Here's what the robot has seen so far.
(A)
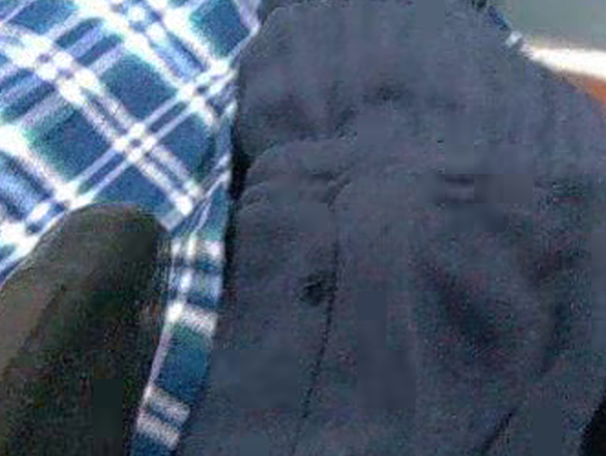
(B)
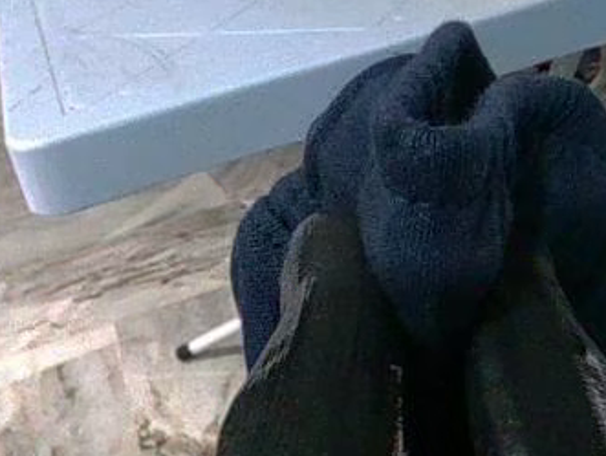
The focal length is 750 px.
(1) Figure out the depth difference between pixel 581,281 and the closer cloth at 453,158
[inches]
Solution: 1.2 inches
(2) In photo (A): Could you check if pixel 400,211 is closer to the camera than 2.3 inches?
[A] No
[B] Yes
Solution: [A]
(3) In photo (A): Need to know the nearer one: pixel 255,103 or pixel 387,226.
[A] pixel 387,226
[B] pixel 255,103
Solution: [A]
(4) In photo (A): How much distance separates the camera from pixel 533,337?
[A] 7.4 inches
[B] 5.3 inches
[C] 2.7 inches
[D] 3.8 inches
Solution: [D]
